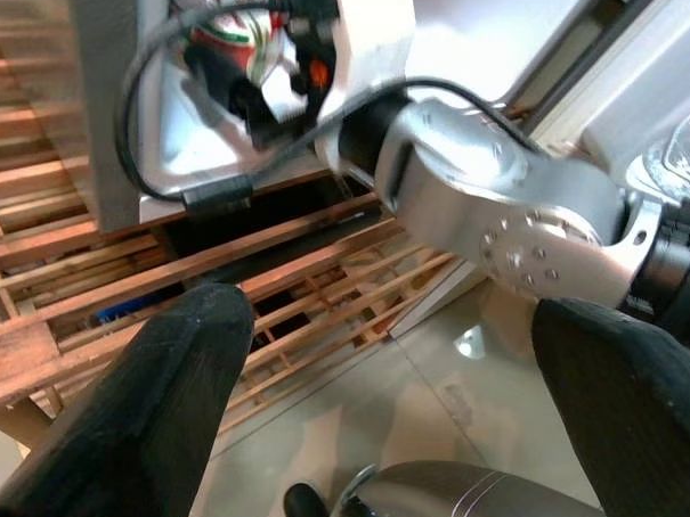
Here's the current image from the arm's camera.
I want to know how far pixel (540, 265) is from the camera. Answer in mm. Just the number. 192
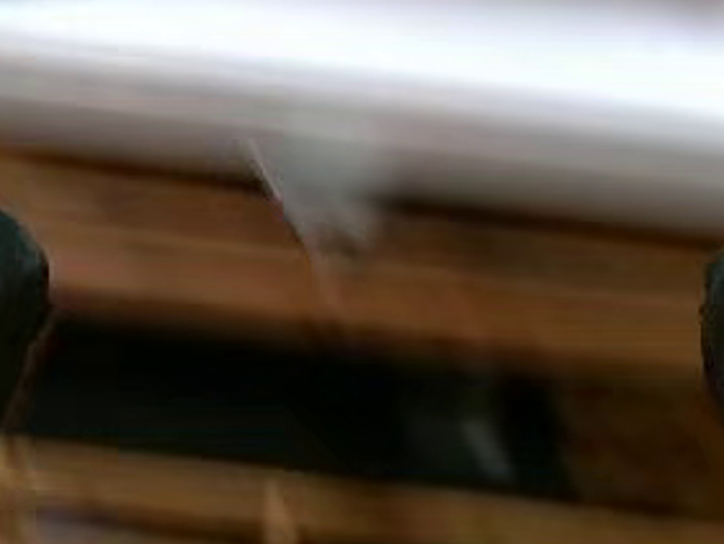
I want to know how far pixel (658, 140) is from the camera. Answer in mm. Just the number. 373
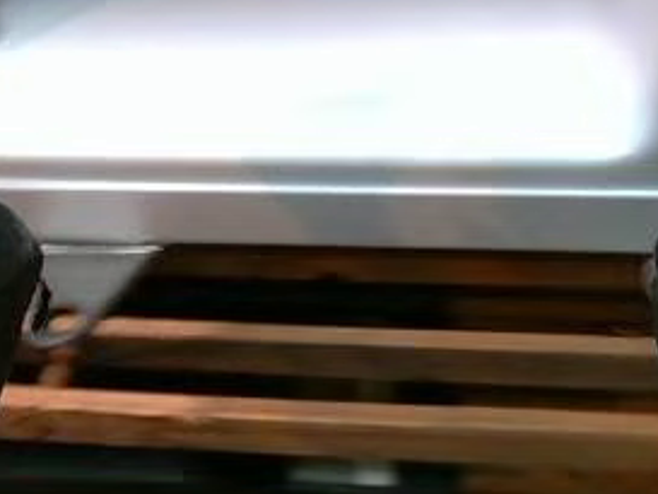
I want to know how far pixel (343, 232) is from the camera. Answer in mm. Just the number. 307
